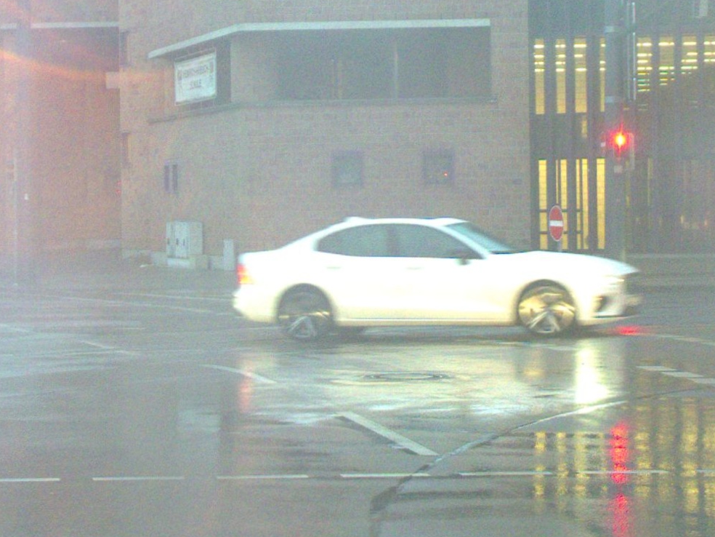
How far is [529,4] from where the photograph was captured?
218 feet

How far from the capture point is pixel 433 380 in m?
28.7

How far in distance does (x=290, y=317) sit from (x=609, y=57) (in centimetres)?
3813

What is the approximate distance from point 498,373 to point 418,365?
3.09 ft

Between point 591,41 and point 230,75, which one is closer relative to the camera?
point 591,41

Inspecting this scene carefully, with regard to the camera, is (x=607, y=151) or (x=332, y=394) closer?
(x=332, y=394)

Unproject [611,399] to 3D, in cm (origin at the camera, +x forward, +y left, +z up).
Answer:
(2857, -290, -148)

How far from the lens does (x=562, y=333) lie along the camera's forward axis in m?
28.3

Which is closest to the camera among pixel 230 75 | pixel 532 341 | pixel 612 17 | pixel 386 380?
pixel 532 341

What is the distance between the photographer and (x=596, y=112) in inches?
2615

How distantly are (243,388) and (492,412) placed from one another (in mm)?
3066

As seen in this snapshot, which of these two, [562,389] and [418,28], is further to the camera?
[418,28]

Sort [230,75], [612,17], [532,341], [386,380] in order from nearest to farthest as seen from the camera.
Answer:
[532,341] < [386,380] < [612,17] < [230,75]

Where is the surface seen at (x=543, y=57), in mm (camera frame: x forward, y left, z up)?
(66467, -4961, 5562)

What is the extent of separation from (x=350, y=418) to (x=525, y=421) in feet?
6.70

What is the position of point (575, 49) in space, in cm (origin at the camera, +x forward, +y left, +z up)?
(6686, -582, 581)

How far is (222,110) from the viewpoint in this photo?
70.7 metres

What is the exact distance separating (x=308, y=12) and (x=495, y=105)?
5569 millimetres

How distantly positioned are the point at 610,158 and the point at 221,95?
39.7 ft

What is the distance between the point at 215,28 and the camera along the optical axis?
237 ft

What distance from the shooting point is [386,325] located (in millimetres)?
28937

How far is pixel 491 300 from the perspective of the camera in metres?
28.5

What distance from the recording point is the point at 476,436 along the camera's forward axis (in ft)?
93.5
